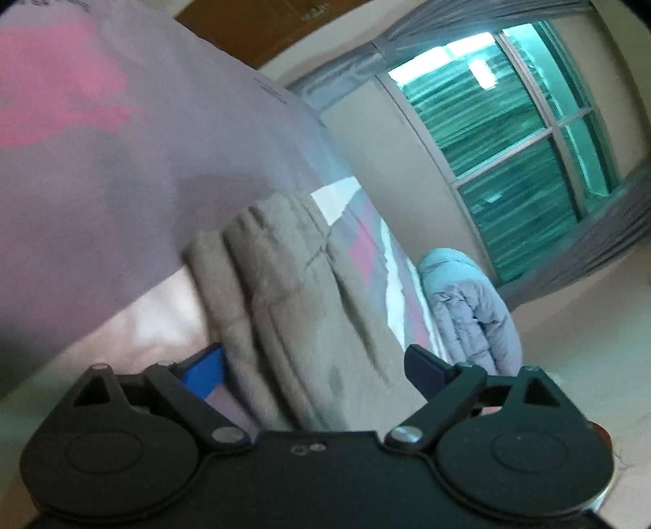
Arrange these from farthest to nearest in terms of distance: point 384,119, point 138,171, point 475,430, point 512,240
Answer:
point 512,240 > point 384,119 > point 138,171 > point 475,430

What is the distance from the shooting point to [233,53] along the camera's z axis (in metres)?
1.348

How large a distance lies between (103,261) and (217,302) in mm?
53

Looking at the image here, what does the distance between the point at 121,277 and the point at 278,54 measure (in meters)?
1.787

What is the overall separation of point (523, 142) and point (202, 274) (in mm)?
2013

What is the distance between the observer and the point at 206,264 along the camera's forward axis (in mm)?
125

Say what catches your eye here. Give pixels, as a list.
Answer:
- pants [293, 309]

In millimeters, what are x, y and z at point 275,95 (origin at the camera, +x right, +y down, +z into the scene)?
(-92, -384, 557)

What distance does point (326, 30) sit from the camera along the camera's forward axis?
1274mm

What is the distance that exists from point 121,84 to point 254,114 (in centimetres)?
23.2

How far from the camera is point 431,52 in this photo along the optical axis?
1325 millimetres

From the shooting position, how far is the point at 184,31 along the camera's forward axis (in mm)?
250

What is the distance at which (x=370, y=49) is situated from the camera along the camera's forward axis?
3.980 feet

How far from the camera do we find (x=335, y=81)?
51.52 inches

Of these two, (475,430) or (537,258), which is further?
(537,258)

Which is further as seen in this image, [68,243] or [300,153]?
[300,153]

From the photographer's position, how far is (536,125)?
4.472ft

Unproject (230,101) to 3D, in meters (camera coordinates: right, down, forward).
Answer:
(-0.095, -0.188, 0.278)
